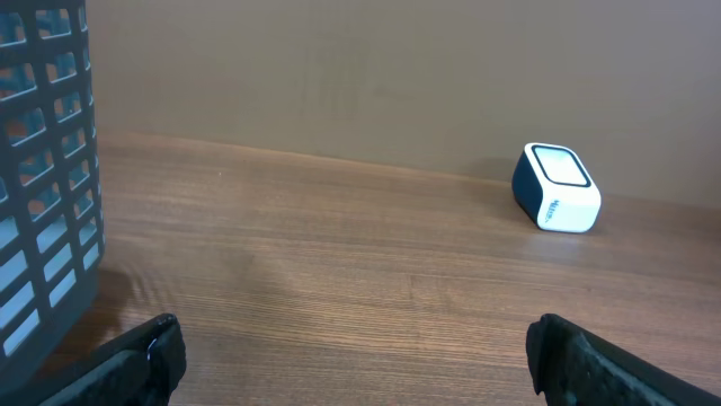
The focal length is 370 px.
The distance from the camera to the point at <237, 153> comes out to 0.58 m.
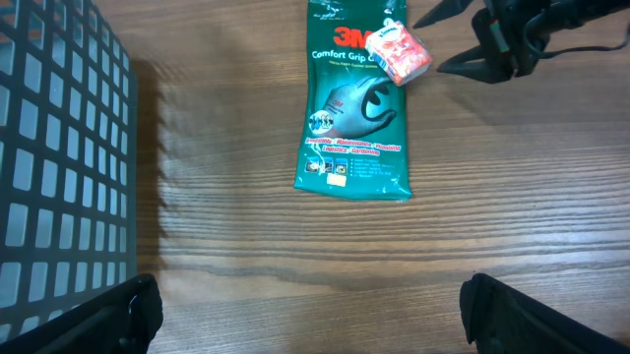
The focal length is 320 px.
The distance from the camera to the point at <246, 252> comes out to 0.38 m.
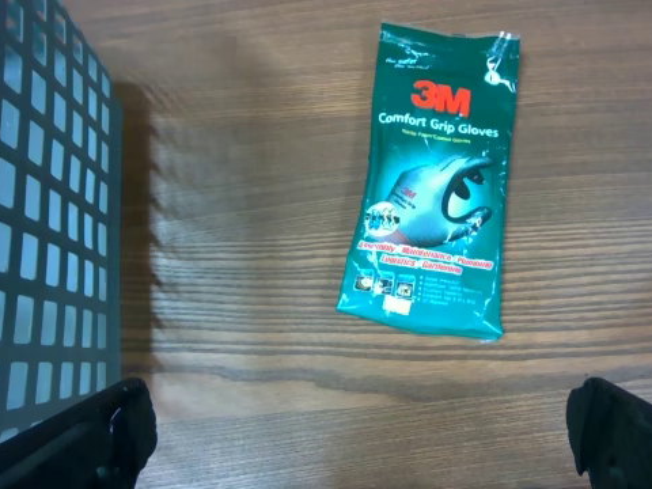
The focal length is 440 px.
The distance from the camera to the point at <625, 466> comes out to 0.08 m.
